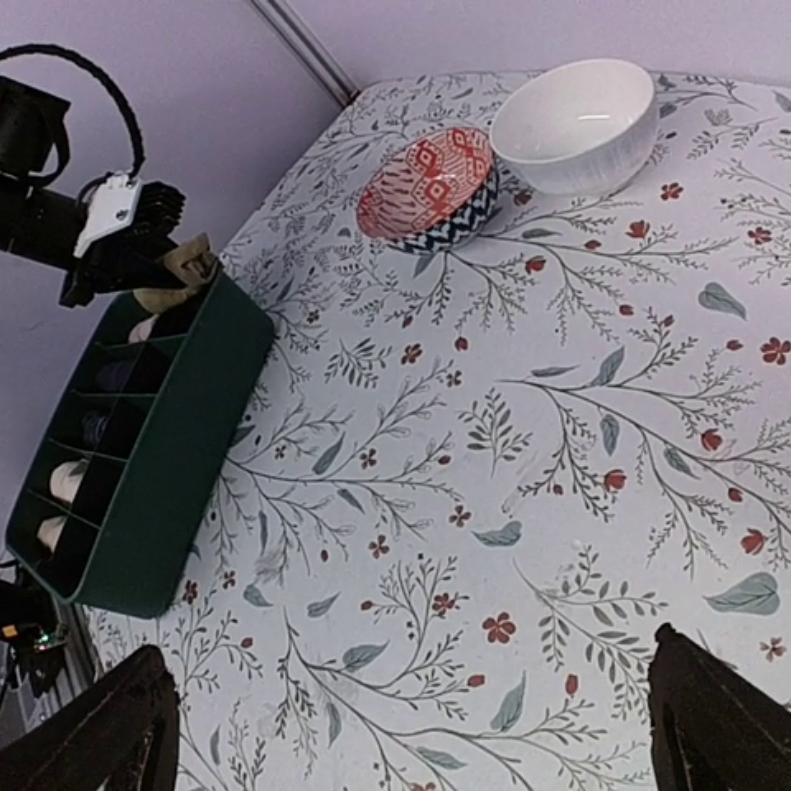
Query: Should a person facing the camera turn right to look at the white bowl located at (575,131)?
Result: no
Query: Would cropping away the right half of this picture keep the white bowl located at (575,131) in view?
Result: no
